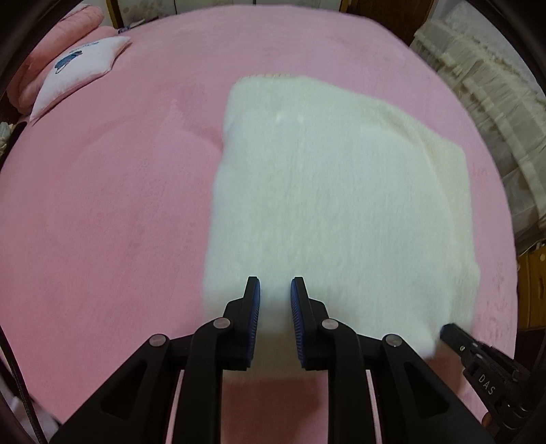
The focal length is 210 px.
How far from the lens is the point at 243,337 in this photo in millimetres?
75

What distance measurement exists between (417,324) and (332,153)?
187 mm

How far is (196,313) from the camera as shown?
0.14 m

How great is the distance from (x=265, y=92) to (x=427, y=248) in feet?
0.83

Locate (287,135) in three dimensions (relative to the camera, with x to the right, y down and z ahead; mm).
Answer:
(16, -97, 194)

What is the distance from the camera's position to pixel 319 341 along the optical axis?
73 millimetres

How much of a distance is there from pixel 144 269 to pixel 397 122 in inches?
13.07

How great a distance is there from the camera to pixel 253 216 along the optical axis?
0.552ft

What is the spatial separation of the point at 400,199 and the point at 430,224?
0.152 feet

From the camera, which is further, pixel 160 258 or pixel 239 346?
pixel 160 258

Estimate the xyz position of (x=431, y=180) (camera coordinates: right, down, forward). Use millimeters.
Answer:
(191, -62, 192)

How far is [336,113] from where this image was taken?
8.22 inches

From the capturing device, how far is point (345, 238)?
165mm

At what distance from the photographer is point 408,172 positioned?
0.19 m

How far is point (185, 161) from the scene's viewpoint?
0.19 m

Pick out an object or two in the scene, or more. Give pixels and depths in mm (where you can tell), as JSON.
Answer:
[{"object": "pink bed cover", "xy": [102, 205]}, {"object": "fluffy white garment", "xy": [324, 188], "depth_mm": 177}, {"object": "white pillow", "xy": [82, 68]}]
